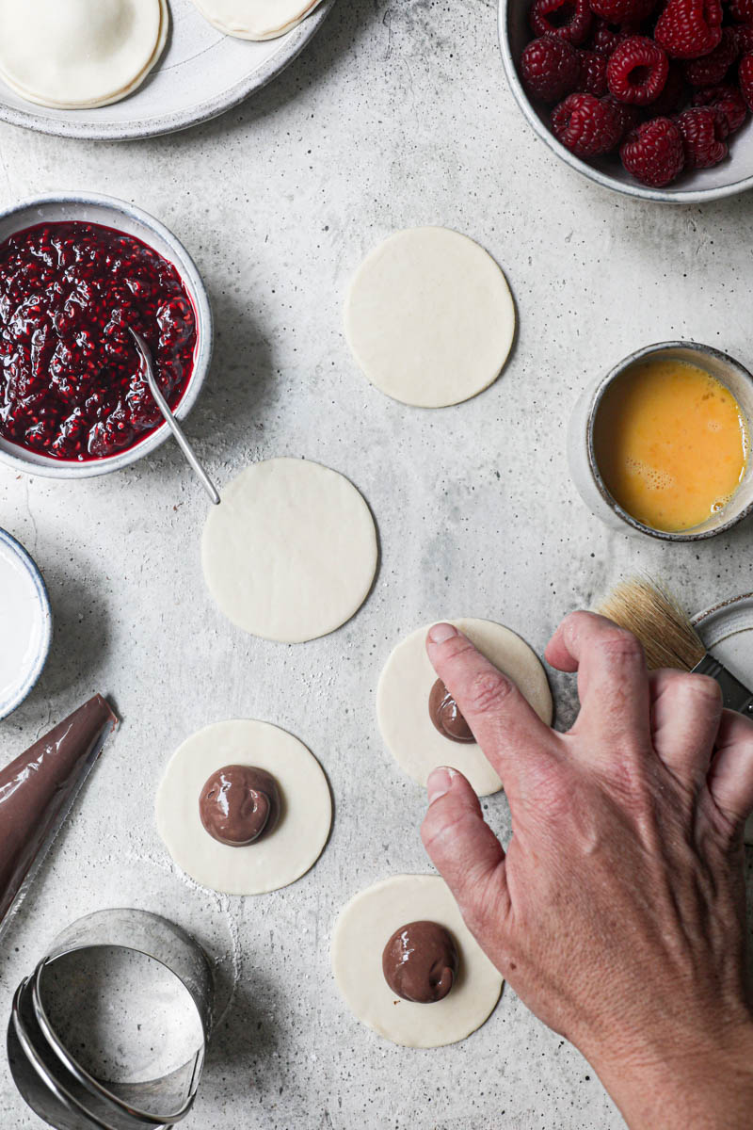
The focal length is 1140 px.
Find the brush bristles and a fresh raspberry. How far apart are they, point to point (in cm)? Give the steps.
Brush bristles: pixel (655, 623), depth ≈ 46.7 cm
Fresh raspberry: pixel (586, 124), depth ≈ 44.0 cm
Offset in the image plane ≈ 19.6 cm
Depth offset = 46.7 − 44.0 = 2.7 cm
Distance = √(offset in the image plane² + depth offset²) = √(19.6² + 2.7²) = 19.8 cm
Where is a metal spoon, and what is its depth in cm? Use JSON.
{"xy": [170, 418], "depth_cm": 43.0}
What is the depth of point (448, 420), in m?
0.483
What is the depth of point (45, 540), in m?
0.475
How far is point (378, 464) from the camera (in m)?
0.483
